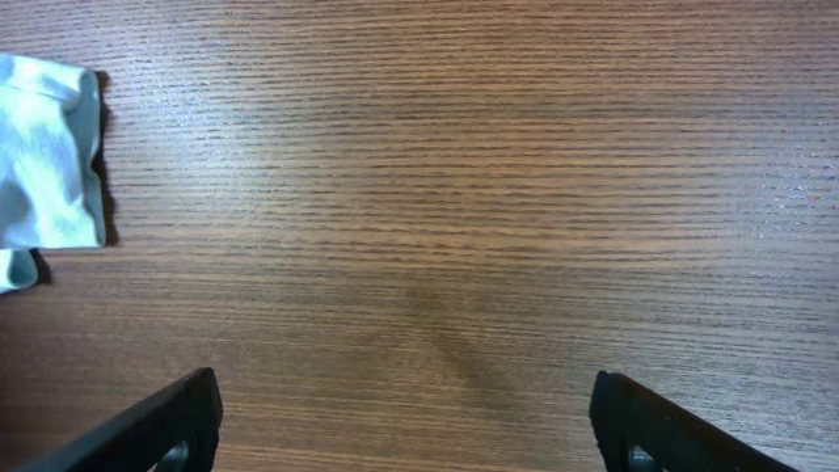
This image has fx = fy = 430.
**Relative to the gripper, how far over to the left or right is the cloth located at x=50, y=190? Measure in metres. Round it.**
Around 0.14 metres left.

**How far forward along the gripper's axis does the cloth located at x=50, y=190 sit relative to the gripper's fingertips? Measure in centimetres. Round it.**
Around 8 centimetres to go.

